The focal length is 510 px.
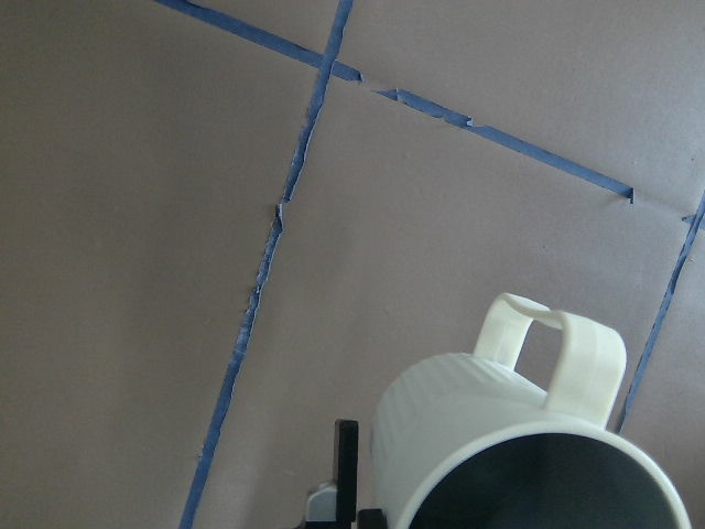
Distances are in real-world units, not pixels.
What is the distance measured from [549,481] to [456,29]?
13.02 inches

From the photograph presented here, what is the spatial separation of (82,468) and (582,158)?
1.545 feet

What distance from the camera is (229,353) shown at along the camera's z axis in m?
0.386

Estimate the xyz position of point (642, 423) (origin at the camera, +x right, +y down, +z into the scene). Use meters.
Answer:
(0.300, 0.162, 0.530)

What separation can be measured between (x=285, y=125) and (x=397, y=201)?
0.103m

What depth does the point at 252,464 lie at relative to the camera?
40.8cm

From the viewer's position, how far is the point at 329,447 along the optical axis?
0.426 meters

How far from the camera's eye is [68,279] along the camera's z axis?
34.4 centimetres

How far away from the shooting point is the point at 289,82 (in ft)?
1.194

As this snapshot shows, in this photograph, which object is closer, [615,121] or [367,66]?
[367,66]

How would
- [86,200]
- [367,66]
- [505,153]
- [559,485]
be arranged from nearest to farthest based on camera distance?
[559,485]
[86,200]
[367,66]
[505,153]

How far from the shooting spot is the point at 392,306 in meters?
0.420

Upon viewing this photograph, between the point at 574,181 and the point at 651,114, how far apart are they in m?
0.099

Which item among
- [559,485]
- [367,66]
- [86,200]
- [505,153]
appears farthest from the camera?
[505,153]

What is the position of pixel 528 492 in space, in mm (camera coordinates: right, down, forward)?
(69, 88, 201)

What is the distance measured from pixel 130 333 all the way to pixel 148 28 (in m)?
0.206

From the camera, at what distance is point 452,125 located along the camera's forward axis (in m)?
0.407

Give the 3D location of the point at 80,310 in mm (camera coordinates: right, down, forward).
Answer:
(-186, 29, 350)

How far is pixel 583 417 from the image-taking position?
6.40 inches

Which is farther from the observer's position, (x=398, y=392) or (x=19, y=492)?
(x=19, y=492)

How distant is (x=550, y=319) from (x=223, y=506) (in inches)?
13.04

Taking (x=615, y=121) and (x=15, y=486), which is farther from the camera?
(x=615, y=121)

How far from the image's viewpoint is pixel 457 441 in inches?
5.71
